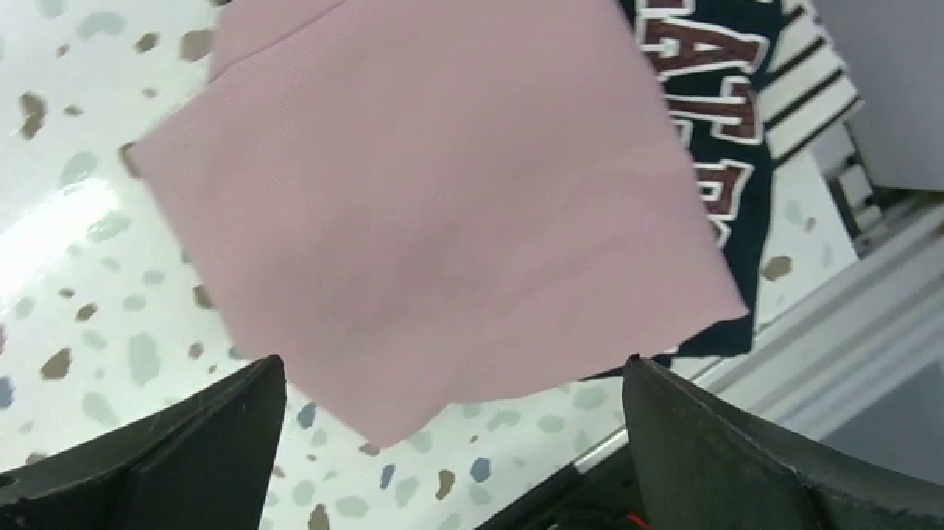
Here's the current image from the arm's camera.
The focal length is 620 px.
lateral delta fingertips to the pink cloth at (426, 189)
(in cm)
My estimate is 1.2 cm left.

Say the depth of the pink cloth at (426, 189). (in cm)
25.6 cm or so.

